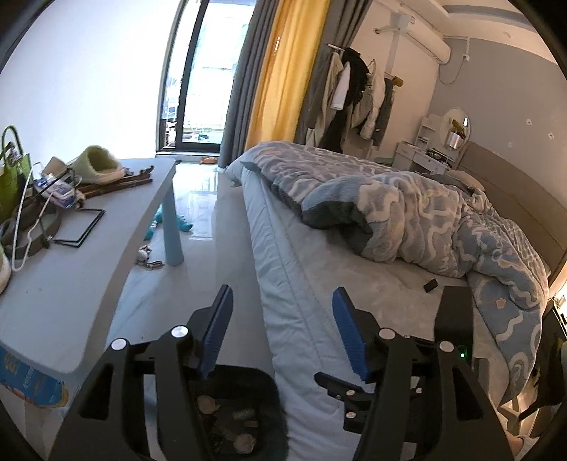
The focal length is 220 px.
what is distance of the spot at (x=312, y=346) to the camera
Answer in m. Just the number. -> 0.32
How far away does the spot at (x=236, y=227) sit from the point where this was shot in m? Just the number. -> 1.20
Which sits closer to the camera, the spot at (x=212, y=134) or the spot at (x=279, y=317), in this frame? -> spot at (x=279, y=317)
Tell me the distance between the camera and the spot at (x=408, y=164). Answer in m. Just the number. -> 2.12
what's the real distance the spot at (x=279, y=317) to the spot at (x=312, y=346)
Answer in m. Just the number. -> 0.13
